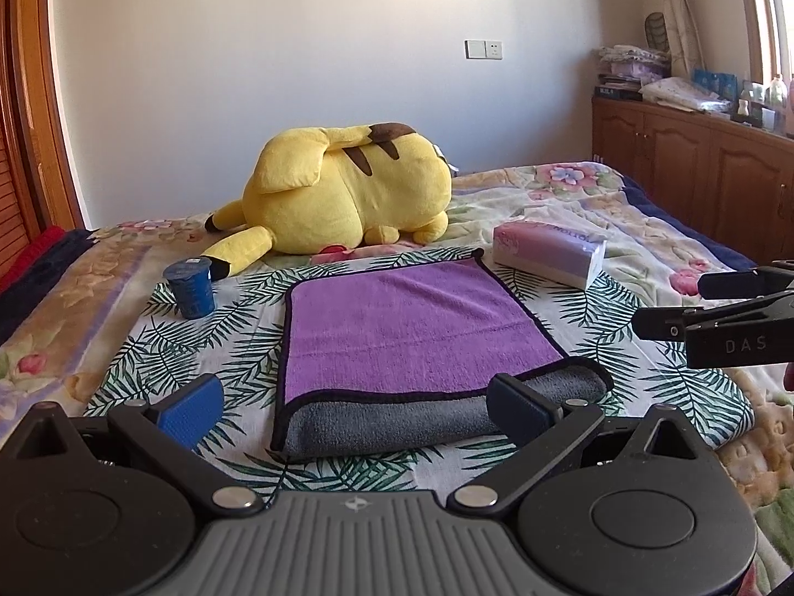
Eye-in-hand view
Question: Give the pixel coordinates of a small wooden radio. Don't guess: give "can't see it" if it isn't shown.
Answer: can't see it

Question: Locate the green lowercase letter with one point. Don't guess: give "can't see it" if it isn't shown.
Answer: can't see it

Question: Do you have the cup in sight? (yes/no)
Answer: yes

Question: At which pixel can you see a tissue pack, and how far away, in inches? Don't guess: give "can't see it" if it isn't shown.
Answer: 552,253, 20.1 inches

